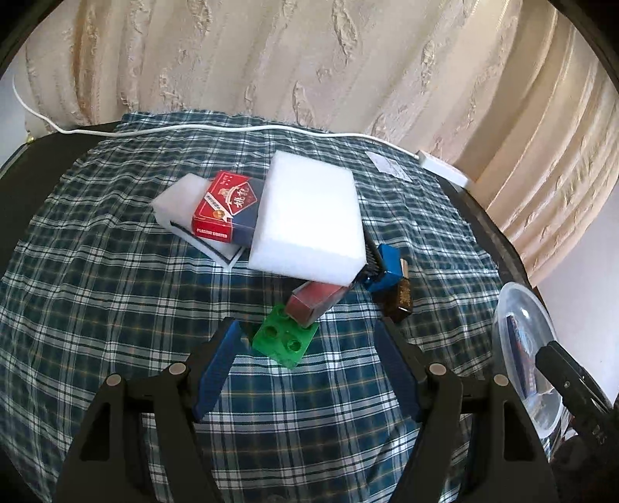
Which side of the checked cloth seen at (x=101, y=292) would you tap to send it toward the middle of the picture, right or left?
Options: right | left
left
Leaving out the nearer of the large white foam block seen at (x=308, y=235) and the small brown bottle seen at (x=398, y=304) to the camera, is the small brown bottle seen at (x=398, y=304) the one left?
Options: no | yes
yes
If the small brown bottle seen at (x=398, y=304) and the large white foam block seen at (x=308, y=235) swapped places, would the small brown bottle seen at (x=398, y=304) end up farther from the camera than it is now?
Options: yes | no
no
